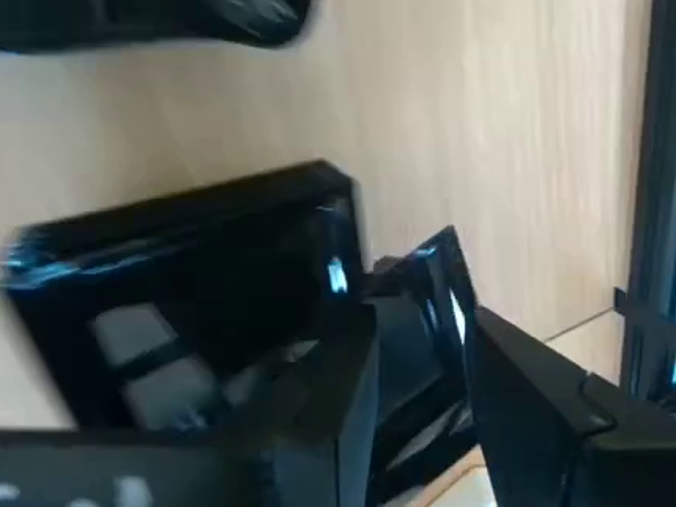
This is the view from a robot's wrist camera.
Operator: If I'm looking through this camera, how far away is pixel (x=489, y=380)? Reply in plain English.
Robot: The camera is separated from pixel (x=489, y=380) by 8.6 cm.
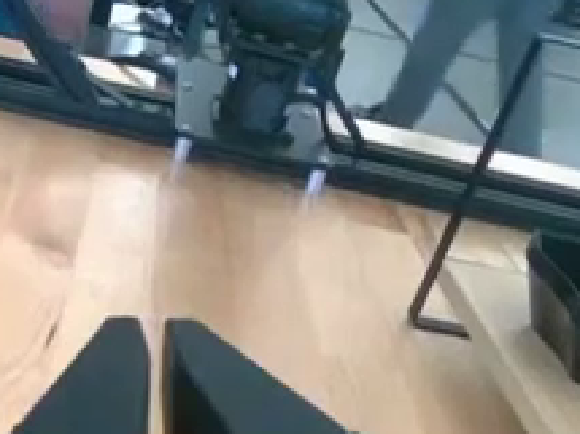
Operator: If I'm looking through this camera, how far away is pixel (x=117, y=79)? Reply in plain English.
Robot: The camera is separated from pixel (x=117, y=79) by 74.3 cm.
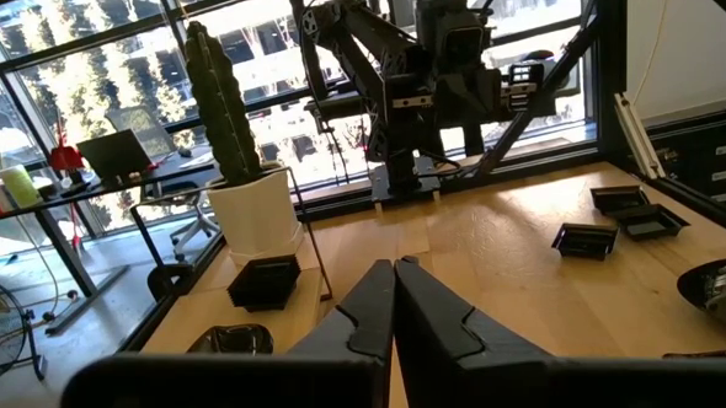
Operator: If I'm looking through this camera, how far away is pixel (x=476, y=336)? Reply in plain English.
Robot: The camera is separated from pixel (x=476, y=336) by 6.3 cm.
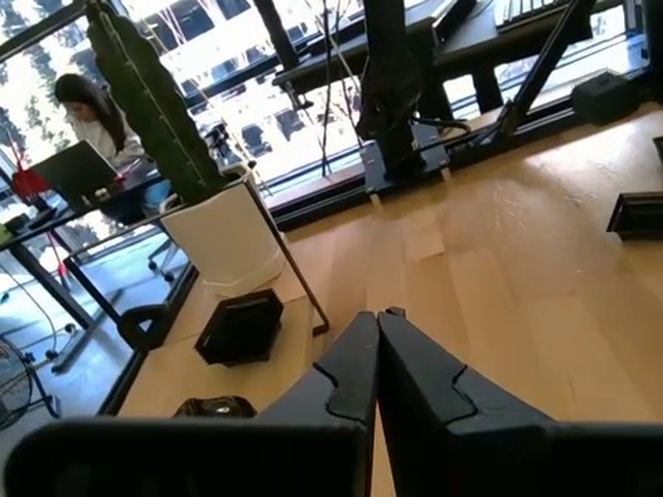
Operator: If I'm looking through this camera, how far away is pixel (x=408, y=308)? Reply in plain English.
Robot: The camera is separated from pixel (x=408, y=308) by 44.6 cm.
